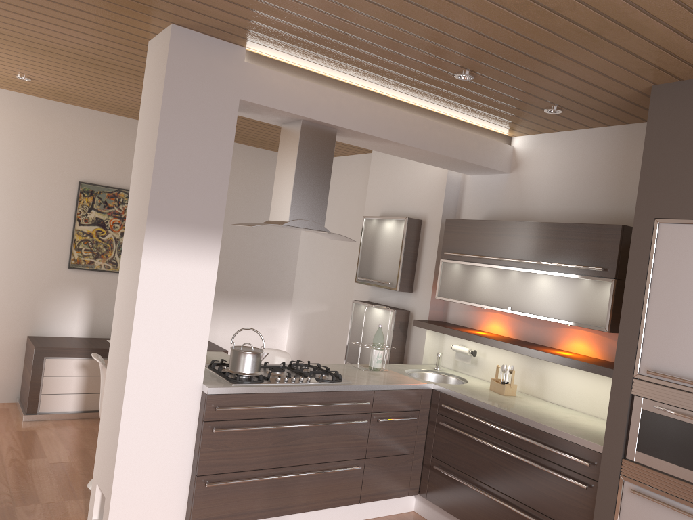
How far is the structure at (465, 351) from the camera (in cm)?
450.7
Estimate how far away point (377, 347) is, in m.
4.181
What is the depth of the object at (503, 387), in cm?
401.8
